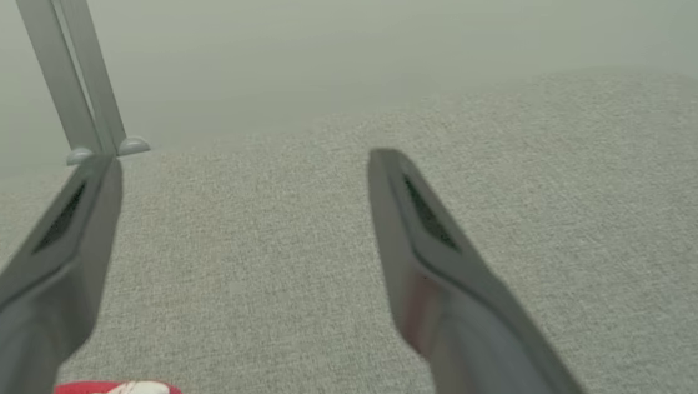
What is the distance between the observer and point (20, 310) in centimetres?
7.1

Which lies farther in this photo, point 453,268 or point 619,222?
point 619,222

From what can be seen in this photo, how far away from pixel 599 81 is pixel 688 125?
3.04 inches

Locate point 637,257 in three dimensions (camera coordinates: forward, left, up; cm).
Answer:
(32.5, -13.2, -2.6)

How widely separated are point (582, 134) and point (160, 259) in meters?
0.27

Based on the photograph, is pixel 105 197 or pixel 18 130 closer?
pixel 105 197

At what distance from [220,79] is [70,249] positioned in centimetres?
68.5

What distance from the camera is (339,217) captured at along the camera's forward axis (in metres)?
0.36

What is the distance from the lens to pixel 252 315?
0.974 ft

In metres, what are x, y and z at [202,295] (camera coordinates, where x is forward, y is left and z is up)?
(0.309, 0.073, -0.050)

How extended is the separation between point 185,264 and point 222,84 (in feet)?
1.49

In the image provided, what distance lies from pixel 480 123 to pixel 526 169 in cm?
6.6

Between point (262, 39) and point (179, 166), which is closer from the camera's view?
point (179, 166)

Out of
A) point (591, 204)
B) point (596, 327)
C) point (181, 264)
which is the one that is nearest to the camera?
point (596, 327)

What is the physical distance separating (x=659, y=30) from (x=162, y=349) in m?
0.78

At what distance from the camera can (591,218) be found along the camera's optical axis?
35.1 centimetres

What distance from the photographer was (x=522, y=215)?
0.35 metres

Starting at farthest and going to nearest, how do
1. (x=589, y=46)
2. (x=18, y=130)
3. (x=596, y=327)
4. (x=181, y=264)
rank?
(x=589, y=46) > (x=18, y=130) > (x=181, y=264) > (x=596, y=327)

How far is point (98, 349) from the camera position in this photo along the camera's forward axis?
0.28 meters

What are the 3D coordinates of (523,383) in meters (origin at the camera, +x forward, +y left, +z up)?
(0.075, -0.018, -0.020)

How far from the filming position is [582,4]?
792 mm

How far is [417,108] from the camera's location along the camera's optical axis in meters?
0.47

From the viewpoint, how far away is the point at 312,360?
0.908 ft
